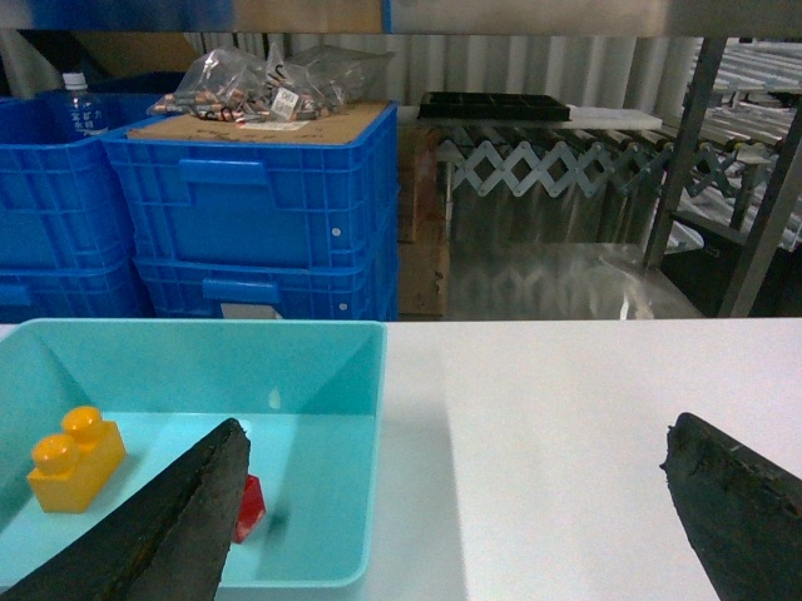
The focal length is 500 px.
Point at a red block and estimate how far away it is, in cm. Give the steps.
Location: (252, 508)
Opposite edges: (246, 538), (259, 481)
Size in pixels = √((259 - 246)² + (538 - 481)²) = 58 px
Physical size ≈ 4.3 cm
Depth = focal length · physical size / size in pixels = 500 · 4.3 / 58 = 37.1 cm
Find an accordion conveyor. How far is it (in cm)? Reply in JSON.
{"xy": [539, 170], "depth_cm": 151.2}
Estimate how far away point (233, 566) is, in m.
0.34
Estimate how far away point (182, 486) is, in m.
0.08
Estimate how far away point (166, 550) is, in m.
0.07
